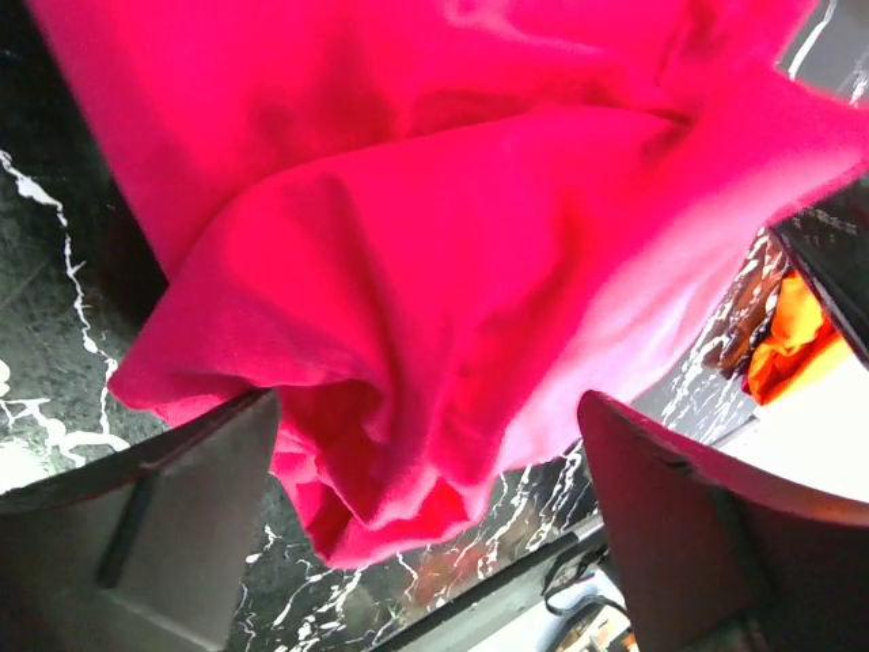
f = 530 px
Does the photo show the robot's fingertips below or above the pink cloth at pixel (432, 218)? Below
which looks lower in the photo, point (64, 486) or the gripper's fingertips Point (64, 486)
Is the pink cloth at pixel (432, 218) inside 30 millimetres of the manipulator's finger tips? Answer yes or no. No
